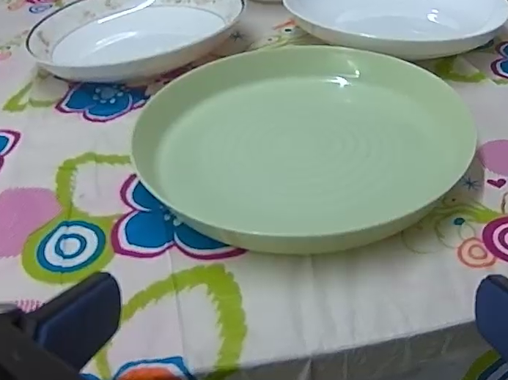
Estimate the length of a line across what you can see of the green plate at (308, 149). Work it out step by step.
True size: about 17.3 cm
Opposite edges: (132, 150), (475, 150)
Size in pixels = 475 - 132 = 343 px
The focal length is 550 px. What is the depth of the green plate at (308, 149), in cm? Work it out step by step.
Depth = focal length * true size / size in pixels = 550 * 17.3 / 343 = 27.7 cm
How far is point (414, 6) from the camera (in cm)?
46.7
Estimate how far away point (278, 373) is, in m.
0.186
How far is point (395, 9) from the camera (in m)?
0.469
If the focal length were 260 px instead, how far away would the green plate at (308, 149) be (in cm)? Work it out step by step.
Depth = focal length * true size / size in pixels = 260 * 17.3 / 343 = 13.1 cm
